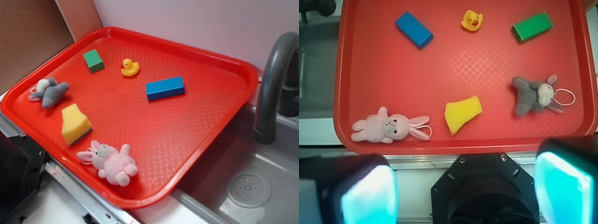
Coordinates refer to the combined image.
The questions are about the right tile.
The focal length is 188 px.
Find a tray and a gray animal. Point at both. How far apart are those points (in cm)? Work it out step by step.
Tray: at (370, 71), depth ≈ 29.5 cm
Gray animal: at (534, 95), depth ≈ 27.6 cm
Gap across the image ≈ 25.9 cm
Depth gap = 29.5 − 27.6 = 1.9 cm
Straight-line distance = √(gap across the image² + depth gap²) = √(25.9² + 1.9²) = 26.0 cm
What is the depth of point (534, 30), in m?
0.293
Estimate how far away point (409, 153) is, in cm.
27.1
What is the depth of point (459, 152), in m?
0.272
